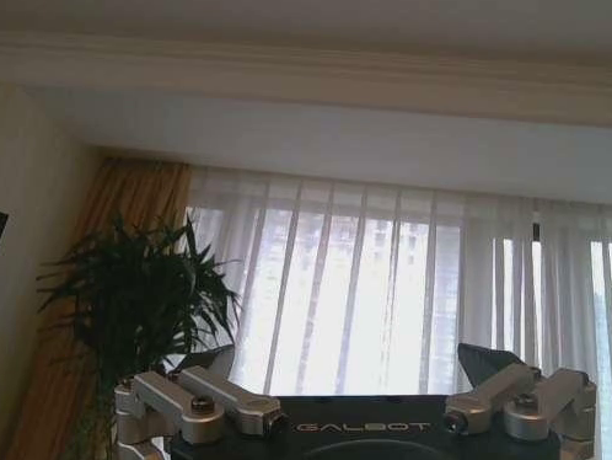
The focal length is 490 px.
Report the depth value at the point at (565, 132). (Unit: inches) ~73.7 inches
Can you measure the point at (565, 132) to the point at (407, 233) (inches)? ~39.3 inches
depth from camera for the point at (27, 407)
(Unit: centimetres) ~232.8 centimetres
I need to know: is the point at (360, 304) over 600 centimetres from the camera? no
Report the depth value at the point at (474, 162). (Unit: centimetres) ~222.8 centimetres
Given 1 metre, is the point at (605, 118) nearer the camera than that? no
